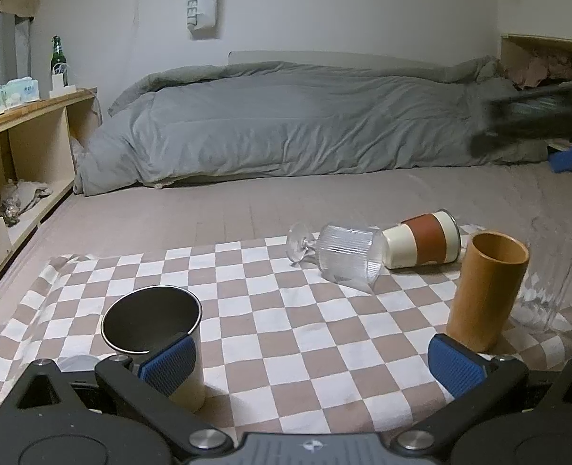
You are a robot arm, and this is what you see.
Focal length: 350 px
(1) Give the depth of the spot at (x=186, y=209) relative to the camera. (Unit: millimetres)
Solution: 886 millimetres from the camera.
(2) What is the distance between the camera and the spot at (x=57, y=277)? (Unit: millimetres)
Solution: Estimated at 495 millimetres.
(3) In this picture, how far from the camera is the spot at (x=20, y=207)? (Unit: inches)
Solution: About 29.8 inches from the camera.
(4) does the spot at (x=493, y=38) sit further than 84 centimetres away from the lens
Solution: Yes.
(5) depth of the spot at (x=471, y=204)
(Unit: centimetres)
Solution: About 88.4 centimetres from the camera.
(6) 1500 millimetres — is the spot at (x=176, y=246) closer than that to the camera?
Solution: Yes.
